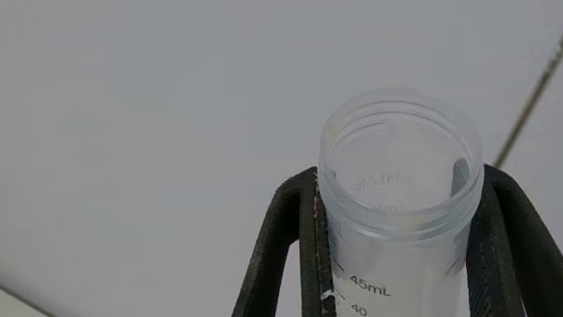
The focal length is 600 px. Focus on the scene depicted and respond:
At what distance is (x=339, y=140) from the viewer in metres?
0.159

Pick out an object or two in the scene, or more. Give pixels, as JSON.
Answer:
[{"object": "empty clear test tube", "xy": [394, 269]}]

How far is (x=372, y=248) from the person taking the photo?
14.4 centimetres

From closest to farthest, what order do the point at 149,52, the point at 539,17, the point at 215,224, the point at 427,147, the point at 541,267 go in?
the point at 541,267, the point at 427,147, the point at 539,17, the point at 149,52, the point at 215,224

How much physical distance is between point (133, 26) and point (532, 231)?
0.299 meters

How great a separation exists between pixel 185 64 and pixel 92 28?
6.6 cm

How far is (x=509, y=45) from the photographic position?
0.933ft

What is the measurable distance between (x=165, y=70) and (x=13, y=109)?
140mm

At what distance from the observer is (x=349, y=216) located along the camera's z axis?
142 millimetres

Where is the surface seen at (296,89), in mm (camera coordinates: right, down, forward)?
(10, -39, 347)

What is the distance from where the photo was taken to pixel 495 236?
136 millimetres

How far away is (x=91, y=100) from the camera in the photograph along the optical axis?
0.418 meters

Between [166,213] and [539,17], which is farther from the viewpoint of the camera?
[166,213]

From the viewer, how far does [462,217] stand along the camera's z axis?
142 mm

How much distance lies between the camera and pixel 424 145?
0.527ft

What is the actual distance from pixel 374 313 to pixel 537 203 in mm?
187

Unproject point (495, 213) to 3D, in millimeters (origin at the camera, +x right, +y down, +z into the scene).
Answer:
(53, 14, 143)
